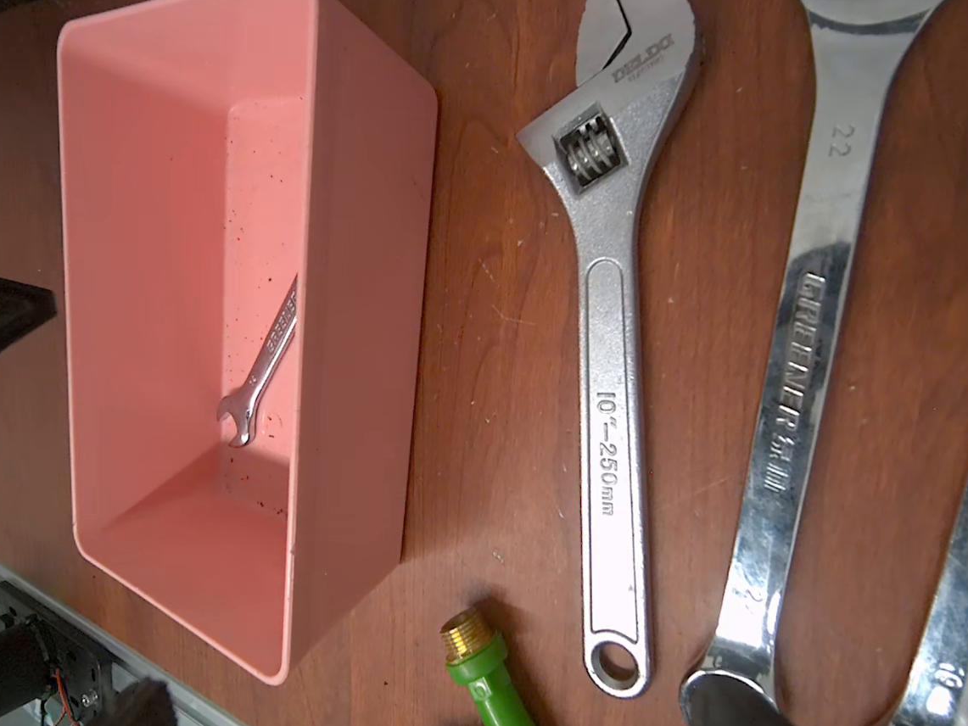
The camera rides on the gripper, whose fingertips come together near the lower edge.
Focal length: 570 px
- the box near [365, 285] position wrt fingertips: left 30 mm, up 28 mm, forward 139 mm
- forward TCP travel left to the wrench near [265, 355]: 222 mm
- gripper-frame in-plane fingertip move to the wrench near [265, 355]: left 99 mm, down 34 mm
